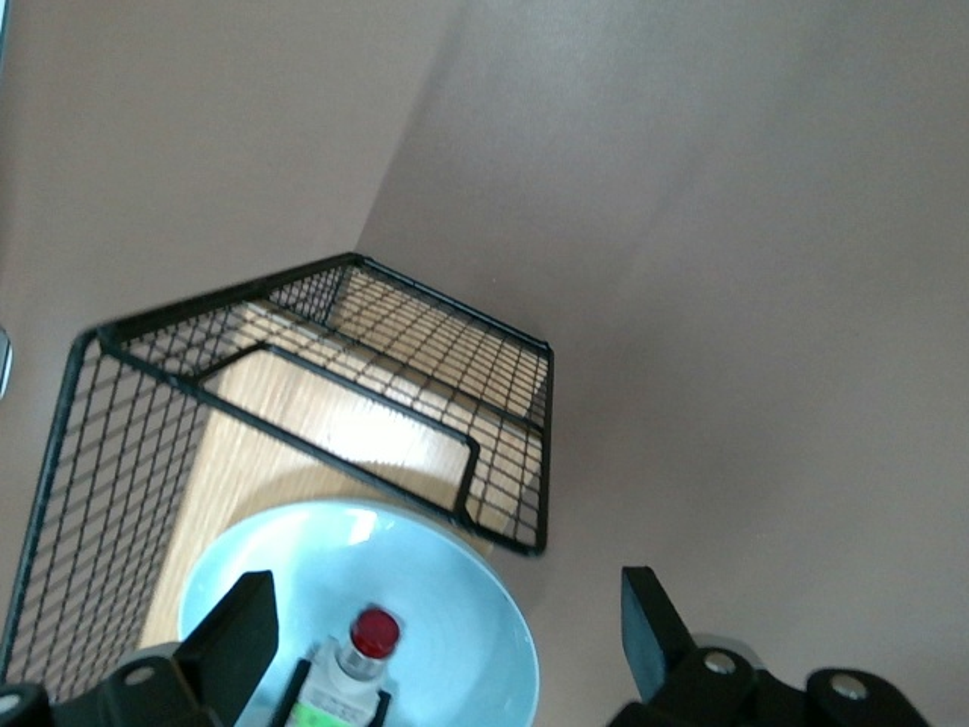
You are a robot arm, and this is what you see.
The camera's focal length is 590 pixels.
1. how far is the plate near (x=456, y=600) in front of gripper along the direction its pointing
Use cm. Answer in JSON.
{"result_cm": 11.4}
